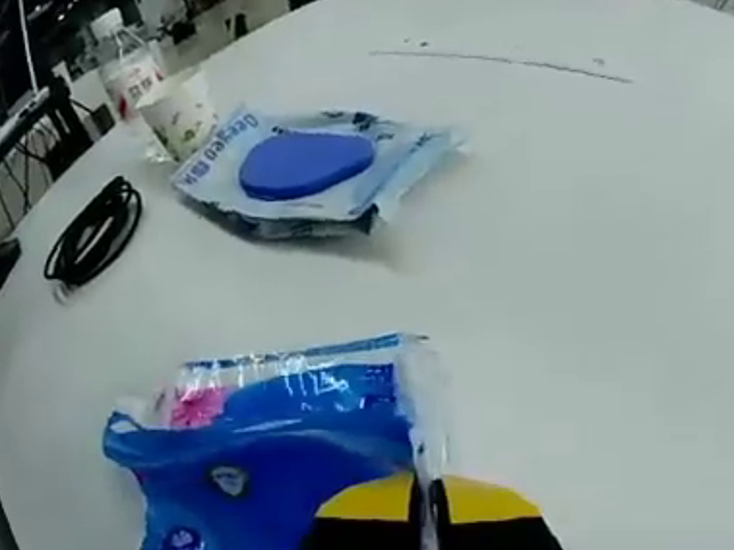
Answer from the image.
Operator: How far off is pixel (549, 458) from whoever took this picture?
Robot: about 12.4 cm
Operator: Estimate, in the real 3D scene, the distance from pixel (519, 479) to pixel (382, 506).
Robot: about 6.3 cm
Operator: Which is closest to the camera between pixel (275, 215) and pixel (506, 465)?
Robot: pixel (506, 465)
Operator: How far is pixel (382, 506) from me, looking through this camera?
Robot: about 8.7 cm
